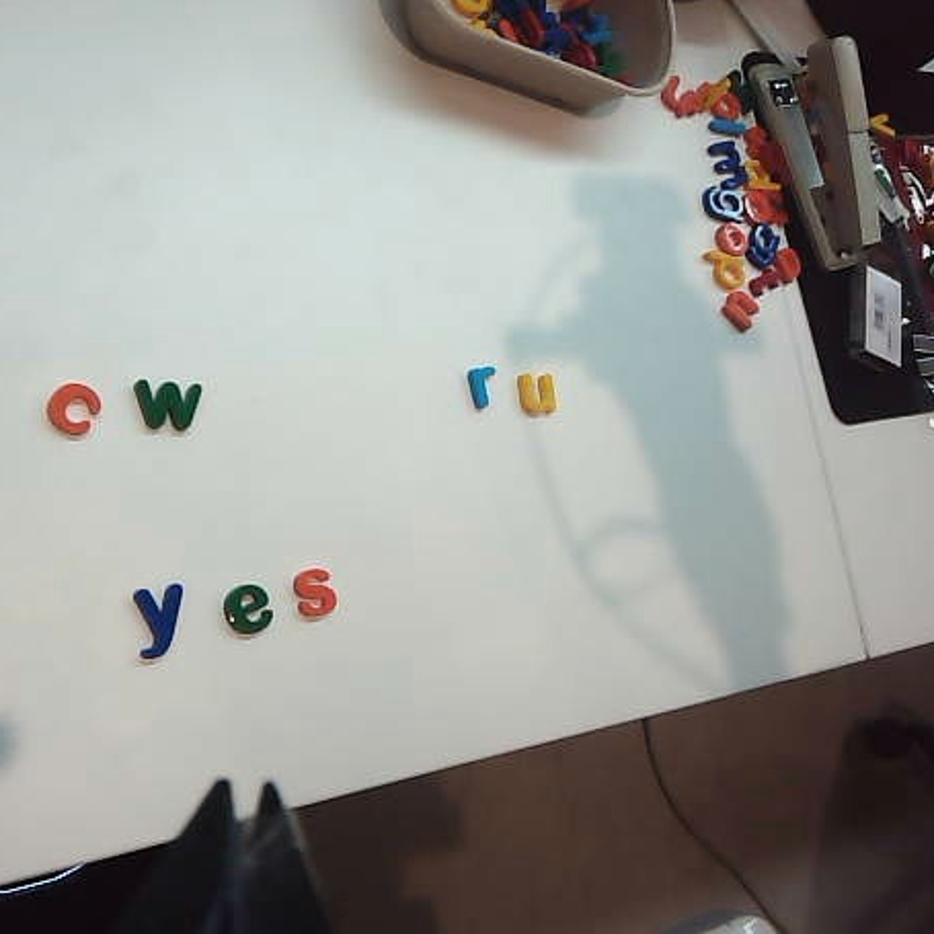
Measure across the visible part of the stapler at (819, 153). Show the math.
Physical size ≈ 14.6 cm
Opposite edges: (802, 71), (844, 268)
Size in the image = √((844 - 802)² + (268 - 71)²) = 201 px
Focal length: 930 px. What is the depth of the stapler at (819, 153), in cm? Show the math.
Distance = focal length × physical size / size in the image = 930 × 14.6 / 201 = 67.6 cm
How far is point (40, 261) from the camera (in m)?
0.449
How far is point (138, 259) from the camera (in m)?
0.470
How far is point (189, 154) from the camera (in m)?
0.494
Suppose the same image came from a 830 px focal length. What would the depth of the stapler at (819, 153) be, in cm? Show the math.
Distance = focal length × physical size / size in the image = 830 × 14.6 / 201 = 60.3 cm
